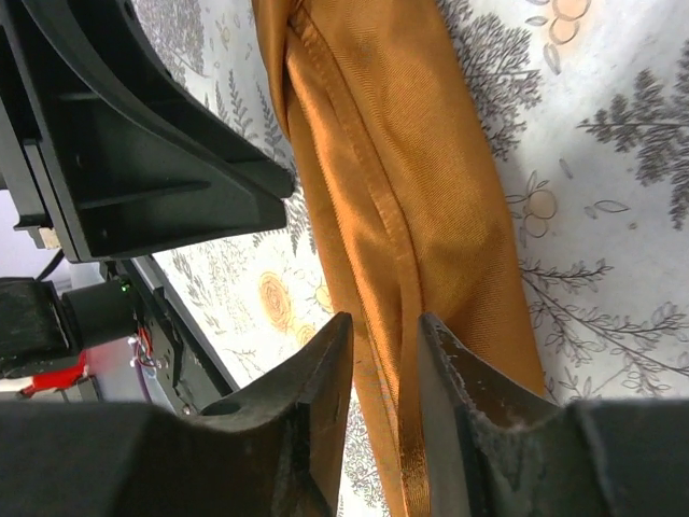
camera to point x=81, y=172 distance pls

That's 0.187 metres.

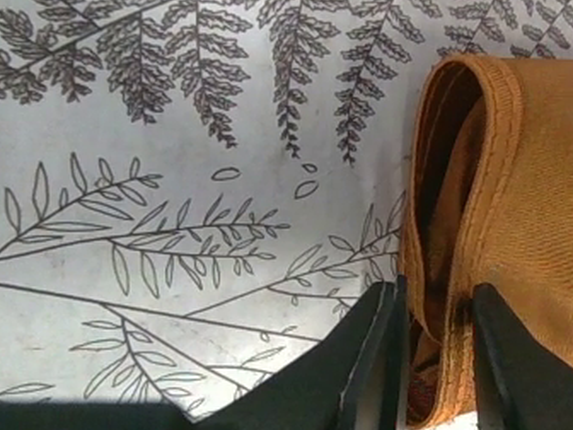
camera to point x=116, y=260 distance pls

That's 0.132 metres.

